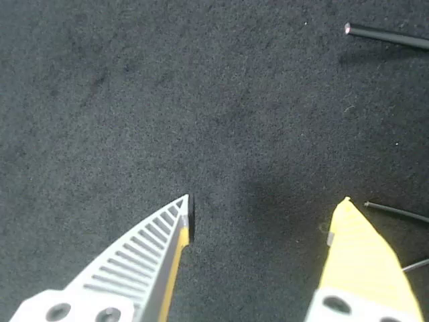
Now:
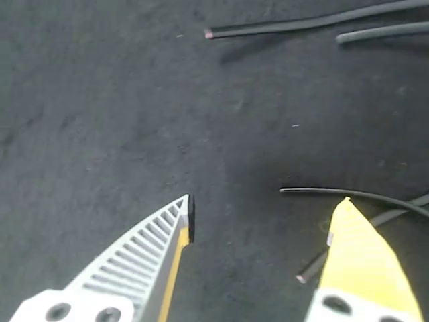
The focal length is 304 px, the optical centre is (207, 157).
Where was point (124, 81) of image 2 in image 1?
[234, 55]
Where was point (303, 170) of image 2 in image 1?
[394, 192]
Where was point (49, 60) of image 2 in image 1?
[162, 13]
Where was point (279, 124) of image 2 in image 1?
[383, 139]
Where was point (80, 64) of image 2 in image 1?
[193, 27]
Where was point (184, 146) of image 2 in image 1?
[277, 136]
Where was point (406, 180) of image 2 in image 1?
out of view
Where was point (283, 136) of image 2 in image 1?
[383, 152]
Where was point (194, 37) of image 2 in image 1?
[321, 29]
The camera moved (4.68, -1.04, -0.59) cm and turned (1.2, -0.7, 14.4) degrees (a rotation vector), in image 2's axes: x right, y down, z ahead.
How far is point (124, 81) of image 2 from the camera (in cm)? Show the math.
Same point in image 1: (234, 55)
Lens distortion: small
Corrected for the turn = (234, 55) rotated by (-1.2, 0.7, -14.4) degrees = (212, 58)
Disparity in x = 212 − 124 = 88 px
Pixels from centre = 212 − 207 = 5 px
Depth = (focal length × move right − pixels from centre × move ahead) / disparity = (304 × 4.68 − 5 × (-0.59)) / 88 = (1422.72 − (-2.95)) / 88 = 1425.67 / 88 = 16.2 cm
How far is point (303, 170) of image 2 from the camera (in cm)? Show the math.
Same point in image 1: (394, 192)
Lens distortion: small
Corrected for the turn = (394, 192) rotated by (-1.2, 0.7, -14.4) degrees = (403, 150)
Disparity in x = 403 − 303 = 100 px
Pixels from centre = 403 − 207 = 196 px
Depth = (focal length × move right − pixels from centre × move ahead) / disparity = (304 × 4.68 − 196 × (-0.59)) / 100 = (1422.72 − (-115.64)) / 100 = 1538.36 / 100 = 15.4 cm
